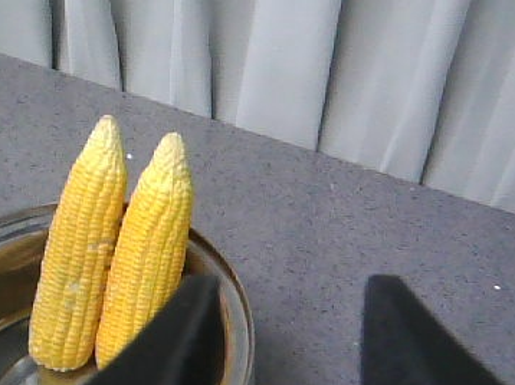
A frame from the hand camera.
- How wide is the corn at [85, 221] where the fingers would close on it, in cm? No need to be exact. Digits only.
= 4
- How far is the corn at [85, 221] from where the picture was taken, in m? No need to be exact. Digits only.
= 0.48
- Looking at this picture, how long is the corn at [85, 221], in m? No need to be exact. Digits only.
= 0.18
